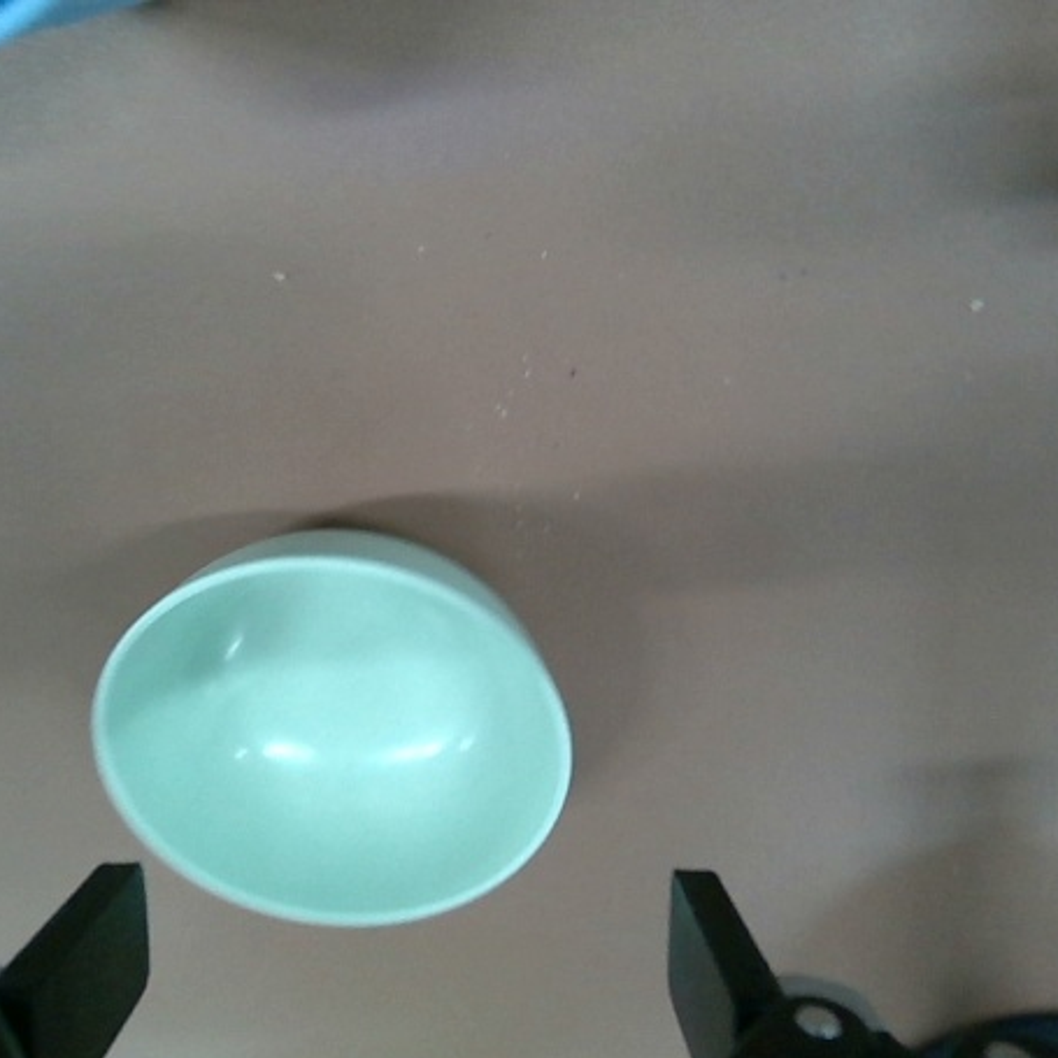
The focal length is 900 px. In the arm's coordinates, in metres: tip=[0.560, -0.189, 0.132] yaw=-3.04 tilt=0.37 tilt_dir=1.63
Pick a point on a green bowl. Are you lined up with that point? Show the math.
Green bowl: pixel (333, 721)
Going straight down, the gripper lands at: (443, 559)
Gap right in the image ~ -0.039 m
Gap up in the image ~ -0.062 m
Image right, in the arm's axes = (cos(yaw), sin(yaw)) = (cos(-3.04), sin(-3.04)) = (-0.995, -0.101)
Image up, in the arm's axes = (-sin(yaw), cos(yaw)) = (0.101, -0.995)
Move = gap right * image right + gap up * image up = -0.039 * (-0.995, -0.101) + (-0.062) * (0.101, -0.995) = (0.033, 0.066) m
New position = tip + move = (0.560, -0.189) + (0.033, 0.066) = (0.593, -0.123) m
Length of the move = sqrt(0.033**2 + 0.066**2) = 0.074 m
Lined up (within 0.02 m)? 0.074 >= 0.02, so no
